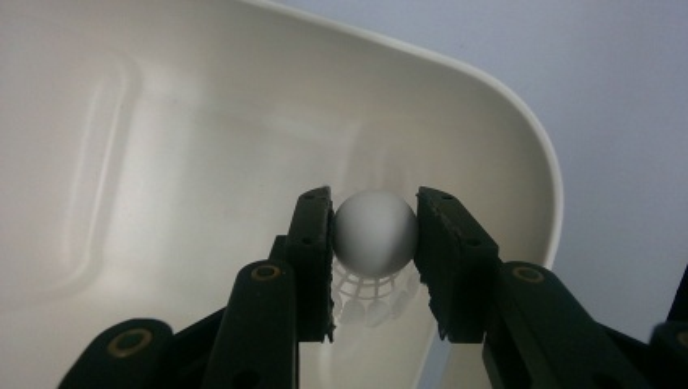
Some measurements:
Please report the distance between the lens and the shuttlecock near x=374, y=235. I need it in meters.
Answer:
About 0.096 meters from the camera.
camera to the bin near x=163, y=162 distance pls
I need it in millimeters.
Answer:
Approximately 241 millimeters.
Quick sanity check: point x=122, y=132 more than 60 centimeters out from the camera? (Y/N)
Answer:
N
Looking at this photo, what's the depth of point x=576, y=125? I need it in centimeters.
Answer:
Somewhere near 21.9 centimeters.
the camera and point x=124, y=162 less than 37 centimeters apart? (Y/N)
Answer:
Y
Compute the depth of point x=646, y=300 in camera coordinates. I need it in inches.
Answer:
8.9 inches.
